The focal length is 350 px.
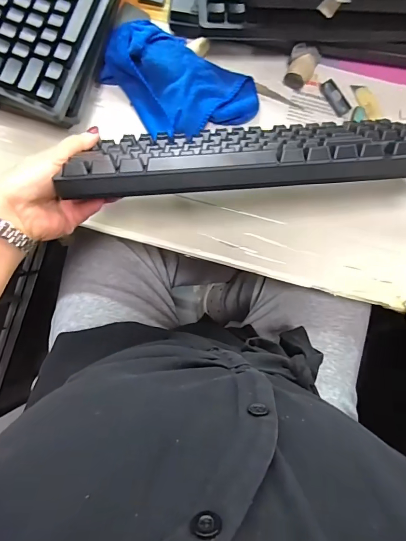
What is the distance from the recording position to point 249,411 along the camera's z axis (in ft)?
0.68

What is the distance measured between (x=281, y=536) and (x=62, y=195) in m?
0.29

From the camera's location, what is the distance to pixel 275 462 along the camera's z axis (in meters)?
0.18

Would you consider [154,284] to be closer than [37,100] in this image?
No

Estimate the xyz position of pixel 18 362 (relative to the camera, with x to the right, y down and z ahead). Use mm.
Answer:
(-393, 197, 748)

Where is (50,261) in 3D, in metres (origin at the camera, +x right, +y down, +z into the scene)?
(-0.336, -0.021, 0.776)

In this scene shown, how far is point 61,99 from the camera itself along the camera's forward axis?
0.39 m

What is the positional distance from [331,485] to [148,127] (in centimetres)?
43.7

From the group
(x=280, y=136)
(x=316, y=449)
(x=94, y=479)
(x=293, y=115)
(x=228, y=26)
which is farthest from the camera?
(x=293, y=115)

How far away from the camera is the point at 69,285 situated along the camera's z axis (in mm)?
556

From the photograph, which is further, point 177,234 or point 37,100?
point 177,234

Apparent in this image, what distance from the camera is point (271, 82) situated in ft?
1.57

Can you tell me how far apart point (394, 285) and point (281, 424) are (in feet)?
1.04

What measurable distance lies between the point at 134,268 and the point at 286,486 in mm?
443

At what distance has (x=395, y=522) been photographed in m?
0.16

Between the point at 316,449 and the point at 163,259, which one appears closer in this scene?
the point at 316,449

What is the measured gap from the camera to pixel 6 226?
1.002 feet

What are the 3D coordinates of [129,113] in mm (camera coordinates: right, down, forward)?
(-97, -210, 468)

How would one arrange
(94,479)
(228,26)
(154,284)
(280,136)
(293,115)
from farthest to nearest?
(154,284), (293,115), (228,26), (280,136), (94,479)

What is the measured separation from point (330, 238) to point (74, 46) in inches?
14.94

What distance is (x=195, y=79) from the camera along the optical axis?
43.8 cm

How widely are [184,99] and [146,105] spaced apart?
54 millimetres

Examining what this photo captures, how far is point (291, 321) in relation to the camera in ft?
1.68
